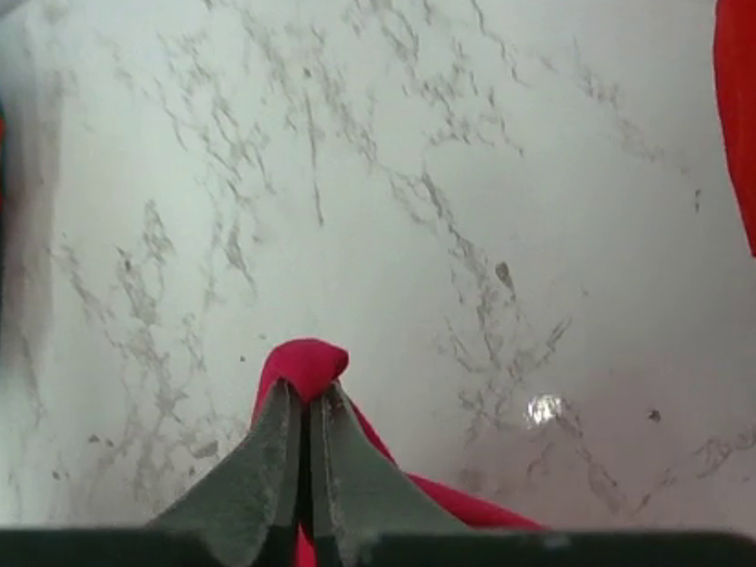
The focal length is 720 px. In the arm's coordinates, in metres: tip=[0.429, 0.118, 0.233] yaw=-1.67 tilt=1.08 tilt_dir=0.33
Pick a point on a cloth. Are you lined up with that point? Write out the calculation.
Cloth: at (311, 364)
Where the gripper would land, going straight down: (614, 367)
Error right in the picture: about -0.003 m
Error up in the picture: about 0.007 m
Picture right, in the arm's axes = (cos(yaw), sin(yaw)) = (cos(-1.67), sin(-1.67)) = (-0.099, -0.995)
Picture up, in the arm's axes = (-sin(yaw), cos(yaw)) = (0.995, -0.099)
Move = error right * picture right + error up * picture up = -0.003 * (-0.099, -0.995) + 0.007 * (0.995, -0.099) = (0.007, 0.002) m
New position = tip + move = (0.429, 0.118) + (0.007, 0.002) = (0.436, 0.120) m
Length of the move = sqrt(0.007^2 + 0.002^2) = 0.007 m
Lined up (within 0.02 m)? 0.007 < 0.02, so yes
